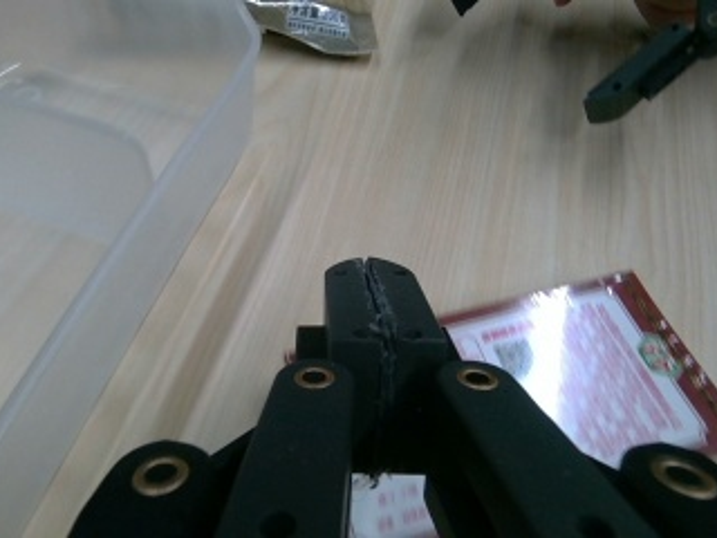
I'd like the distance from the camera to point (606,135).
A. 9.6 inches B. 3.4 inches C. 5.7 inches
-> A.
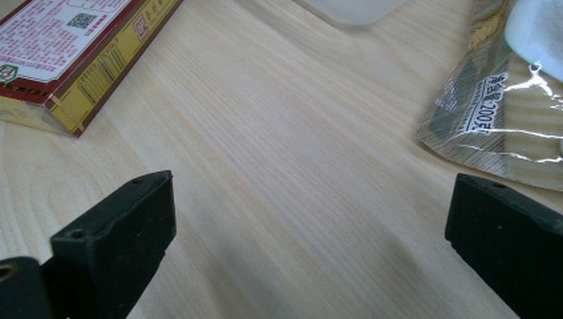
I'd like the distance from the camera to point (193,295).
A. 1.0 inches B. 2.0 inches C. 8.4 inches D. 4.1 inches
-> D.
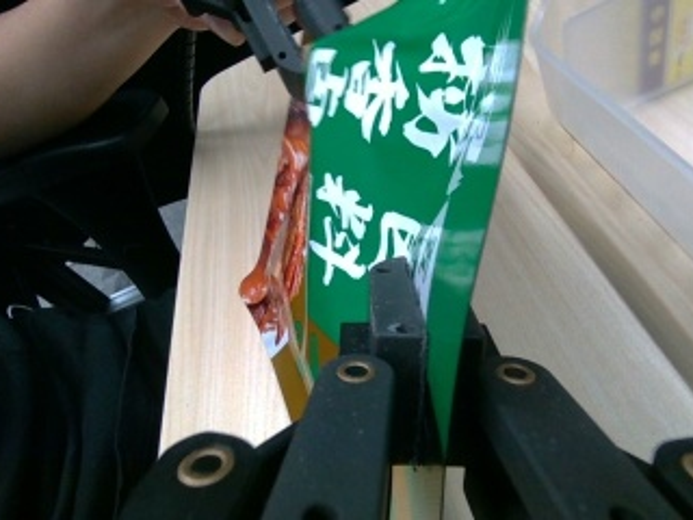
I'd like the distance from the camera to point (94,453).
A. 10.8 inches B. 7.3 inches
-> A.
